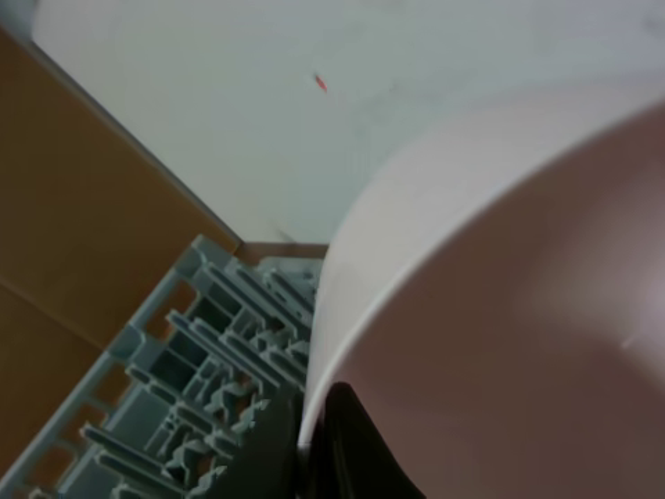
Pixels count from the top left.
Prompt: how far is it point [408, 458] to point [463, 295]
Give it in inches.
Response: 1.8 inches

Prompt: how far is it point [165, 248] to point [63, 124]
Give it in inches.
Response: 7.2 inches

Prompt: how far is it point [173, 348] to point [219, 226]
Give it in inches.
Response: 8.7 inches

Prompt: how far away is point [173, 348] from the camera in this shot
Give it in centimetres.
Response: 42.1 centimetres

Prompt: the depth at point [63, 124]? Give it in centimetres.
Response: 48.5 centimetres

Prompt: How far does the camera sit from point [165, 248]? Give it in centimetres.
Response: 56.1 centimetres

